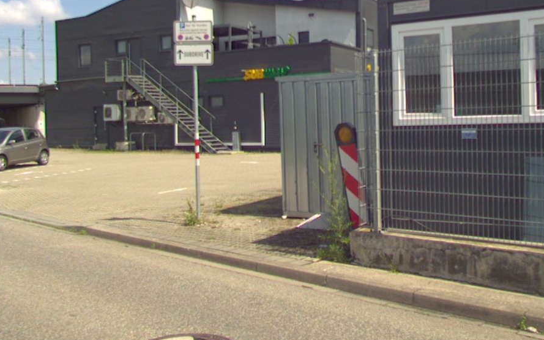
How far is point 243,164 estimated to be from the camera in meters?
25.7

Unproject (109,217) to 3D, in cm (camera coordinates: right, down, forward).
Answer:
(-302, 84, 1168)

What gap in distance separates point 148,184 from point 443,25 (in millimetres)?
12897

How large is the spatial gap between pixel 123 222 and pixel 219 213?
1.64m

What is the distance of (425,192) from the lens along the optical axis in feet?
20.6

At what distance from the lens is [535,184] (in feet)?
18.5

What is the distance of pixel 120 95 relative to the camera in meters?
33.2

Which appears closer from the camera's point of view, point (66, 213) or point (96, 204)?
point (66, 213)

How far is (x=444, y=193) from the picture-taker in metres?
6.22

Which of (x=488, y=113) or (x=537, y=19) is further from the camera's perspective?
(x=488, y=113)

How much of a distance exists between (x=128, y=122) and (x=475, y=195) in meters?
28.2

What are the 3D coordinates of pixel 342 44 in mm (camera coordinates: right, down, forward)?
(3490, -6031, 29604)

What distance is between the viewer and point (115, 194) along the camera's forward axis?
15.5 m

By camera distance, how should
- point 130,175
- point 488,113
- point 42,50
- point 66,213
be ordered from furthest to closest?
point 42,50 > point 130,175 > point 66,213 > point 488,113

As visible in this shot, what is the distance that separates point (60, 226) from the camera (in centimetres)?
1090

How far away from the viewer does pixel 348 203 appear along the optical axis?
9128mm

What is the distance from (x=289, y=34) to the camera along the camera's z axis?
102 feet

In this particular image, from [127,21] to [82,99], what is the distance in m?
5.34

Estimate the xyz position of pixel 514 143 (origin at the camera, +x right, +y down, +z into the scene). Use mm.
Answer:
(2328, -249, 5729)

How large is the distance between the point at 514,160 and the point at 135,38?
95.7 ft

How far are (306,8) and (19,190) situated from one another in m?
17.9

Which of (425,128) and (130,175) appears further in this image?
(130,175)

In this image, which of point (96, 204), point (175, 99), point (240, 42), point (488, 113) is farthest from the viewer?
point (240, 42)
